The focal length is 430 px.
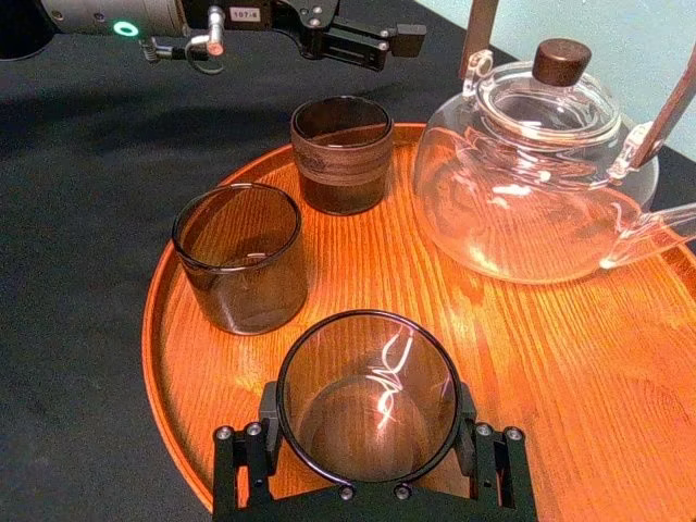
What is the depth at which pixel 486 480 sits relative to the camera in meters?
0.142

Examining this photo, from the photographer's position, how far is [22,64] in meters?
0.502

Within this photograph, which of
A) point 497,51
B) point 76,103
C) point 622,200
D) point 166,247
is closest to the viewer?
point 622,200

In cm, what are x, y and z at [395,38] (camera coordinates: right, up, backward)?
(2.8, 14.2, -26.4)

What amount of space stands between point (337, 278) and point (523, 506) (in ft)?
0.551

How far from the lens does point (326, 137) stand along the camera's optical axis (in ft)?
1.073

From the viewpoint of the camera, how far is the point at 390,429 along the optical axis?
18.9 centimetres

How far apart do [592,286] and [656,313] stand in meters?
0.037

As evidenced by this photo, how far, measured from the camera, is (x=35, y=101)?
1.451 feet

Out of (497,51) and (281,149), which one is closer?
(281,149)

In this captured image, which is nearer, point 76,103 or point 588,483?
point 588,483

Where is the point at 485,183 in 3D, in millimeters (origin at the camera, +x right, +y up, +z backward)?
(75, 47, -236)

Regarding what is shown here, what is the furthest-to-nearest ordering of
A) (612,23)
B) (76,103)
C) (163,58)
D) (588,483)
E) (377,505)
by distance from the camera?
(76,103)
(612,23)
(163,58)
(588,483)
(377,505)

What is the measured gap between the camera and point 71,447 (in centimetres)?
20.7

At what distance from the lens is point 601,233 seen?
0.228m

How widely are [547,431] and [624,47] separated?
0.372 metres

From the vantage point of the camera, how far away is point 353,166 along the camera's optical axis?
0.932ft

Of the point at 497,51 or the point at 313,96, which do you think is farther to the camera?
the point at 497,51

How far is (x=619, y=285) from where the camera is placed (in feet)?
0.873

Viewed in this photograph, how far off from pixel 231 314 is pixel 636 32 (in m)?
0.423

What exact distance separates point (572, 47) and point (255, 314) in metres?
0.216

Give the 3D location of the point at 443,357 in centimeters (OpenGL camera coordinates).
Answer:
(3.8, -3.7, -17.5)

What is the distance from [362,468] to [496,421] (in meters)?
0.073
